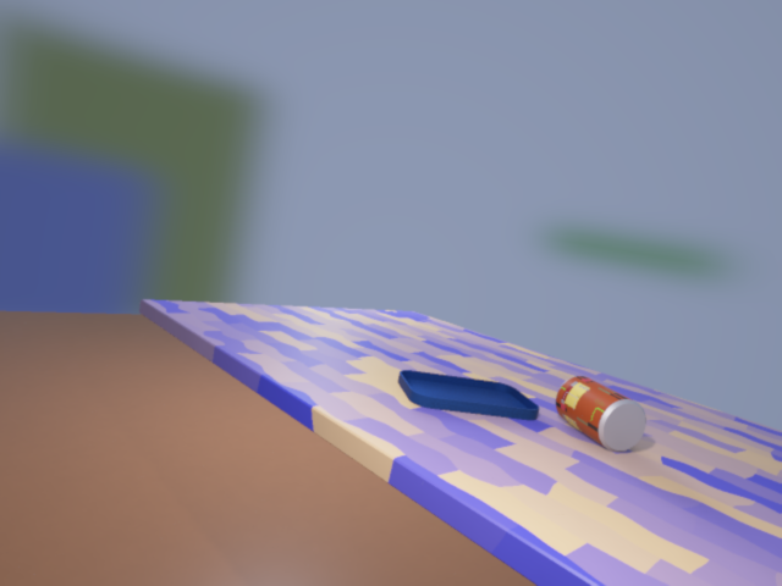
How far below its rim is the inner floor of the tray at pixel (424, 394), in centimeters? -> 1.4
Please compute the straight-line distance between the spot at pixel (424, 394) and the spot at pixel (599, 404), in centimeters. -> 24.4
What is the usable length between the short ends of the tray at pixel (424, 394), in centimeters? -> 19.8
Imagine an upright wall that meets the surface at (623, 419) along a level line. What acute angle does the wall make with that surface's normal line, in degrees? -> 90
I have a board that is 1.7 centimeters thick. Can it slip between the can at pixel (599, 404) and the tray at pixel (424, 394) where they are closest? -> yes
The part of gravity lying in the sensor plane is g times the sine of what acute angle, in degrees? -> 84
